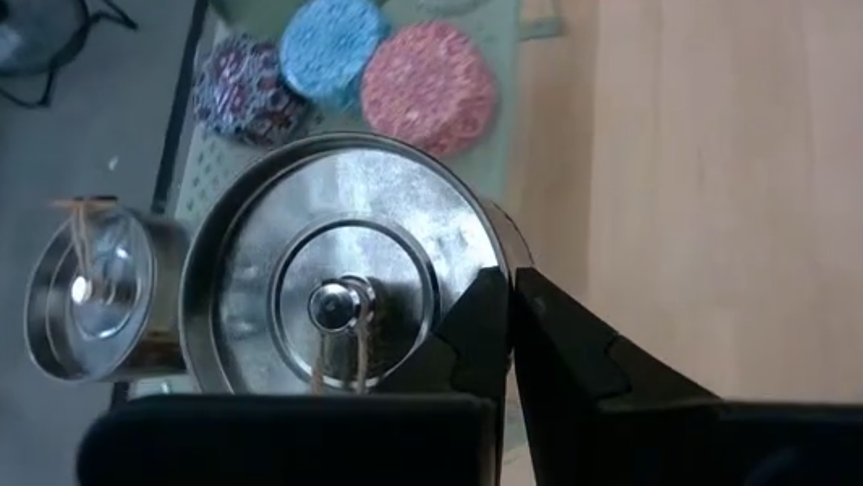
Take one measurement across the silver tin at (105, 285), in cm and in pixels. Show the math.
True size ≈ 7.2 cm
Edges: (103, 380), (108, 210)
Apparent size = √((108 − 103)² + (380 − 210)²) = 170 px
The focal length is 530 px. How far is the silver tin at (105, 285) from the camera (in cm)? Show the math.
Depth = focal length × true size / apparent size = 530 × 7.2 / 170 = 22.4 cm
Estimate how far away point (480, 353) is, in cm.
6.8
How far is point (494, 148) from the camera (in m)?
0.27
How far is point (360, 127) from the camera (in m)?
0.30
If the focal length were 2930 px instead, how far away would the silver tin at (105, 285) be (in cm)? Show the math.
Depth = focal length × true size / apparent size = 2930 × 7.2 / 170 = 124.1 cm
